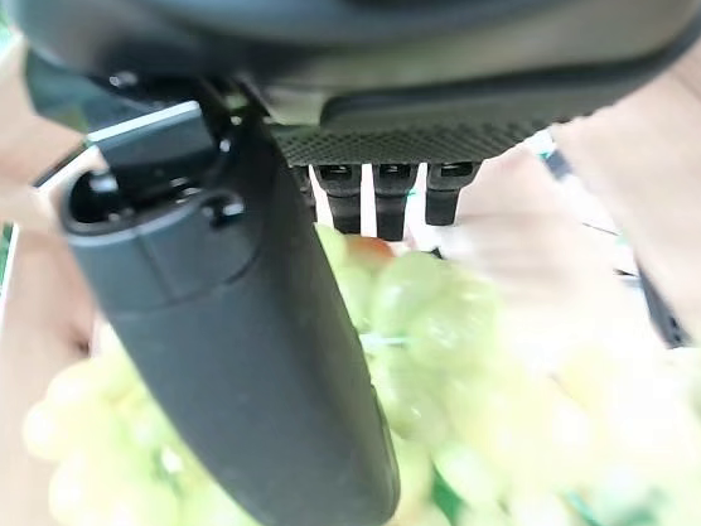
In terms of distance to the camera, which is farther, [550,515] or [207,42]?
[550,515]

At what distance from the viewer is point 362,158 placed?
9.6 cm

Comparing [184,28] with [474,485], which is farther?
[474,485]

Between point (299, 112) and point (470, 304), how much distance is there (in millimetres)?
69

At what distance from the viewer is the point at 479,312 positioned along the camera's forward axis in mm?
103

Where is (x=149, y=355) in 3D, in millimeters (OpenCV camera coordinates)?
(-32, 15, 60)

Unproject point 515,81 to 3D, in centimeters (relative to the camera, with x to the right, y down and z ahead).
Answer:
(2.2, -2.4, 5.1)

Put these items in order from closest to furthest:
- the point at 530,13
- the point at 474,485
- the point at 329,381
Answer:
the point at 530,13 < the point at 329,381 < the point at 474,485

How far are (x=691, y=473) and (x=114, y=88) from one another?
6.54 inches

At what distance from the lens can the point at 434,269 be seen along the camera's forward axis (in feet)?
0.39

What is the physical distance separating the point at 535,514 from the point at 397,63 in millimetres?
125

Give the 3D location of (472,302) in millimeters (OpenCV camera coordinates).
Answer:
(34, 11, 104)

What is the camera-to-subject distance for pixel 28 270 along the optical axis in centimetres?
31.8

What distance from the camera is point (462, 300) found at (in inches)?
4.15

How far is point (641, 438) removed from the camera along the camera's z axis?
10.2 centimetres

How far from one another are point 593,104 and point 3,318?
1.272 feet

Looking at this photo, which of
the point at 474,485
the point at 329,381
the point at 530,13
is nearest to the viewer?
the point at 530,13

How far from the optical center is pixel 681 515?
108mm

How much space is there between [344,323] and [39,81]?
0.203 feet

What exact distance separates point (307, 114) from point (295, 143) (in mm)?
24

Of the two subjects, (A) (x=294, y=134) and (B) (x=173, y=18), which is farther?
(A) (x=294, y=134)

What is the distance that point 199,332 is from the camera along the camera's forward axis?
60mm

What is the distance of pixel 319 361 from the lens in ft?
0.23
